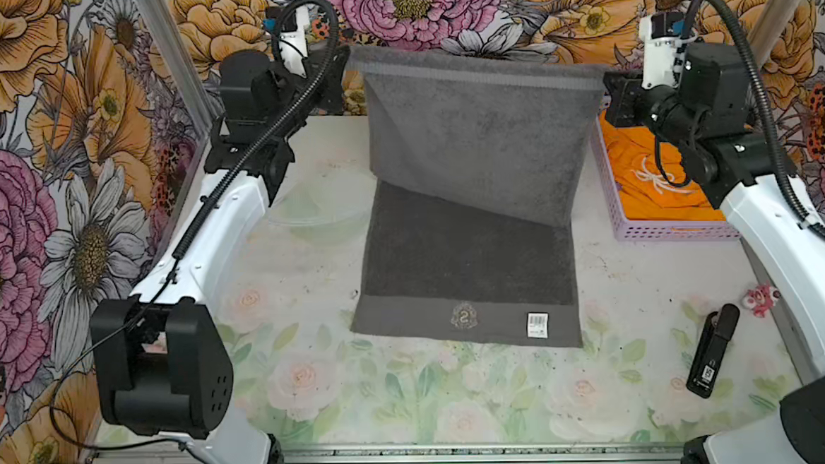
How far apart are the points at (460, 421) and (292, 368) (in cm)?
28.4
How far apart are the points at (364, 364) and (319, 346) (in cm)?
8.4
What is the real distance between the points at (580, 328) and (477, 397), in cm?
21.4
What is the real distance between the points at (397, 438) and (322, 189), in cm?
51.3
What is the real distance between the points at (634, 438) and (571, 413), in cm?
9.6
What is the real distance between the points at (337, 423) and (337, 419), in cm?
0.6
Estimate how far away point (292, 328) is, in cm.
92.1
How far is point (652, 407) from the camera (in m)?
0.838
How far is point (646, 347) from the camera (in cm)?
90.9
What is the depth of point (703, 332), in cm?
91.7
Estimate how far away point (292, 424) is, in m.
0.823
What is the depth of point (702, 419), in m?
0.829
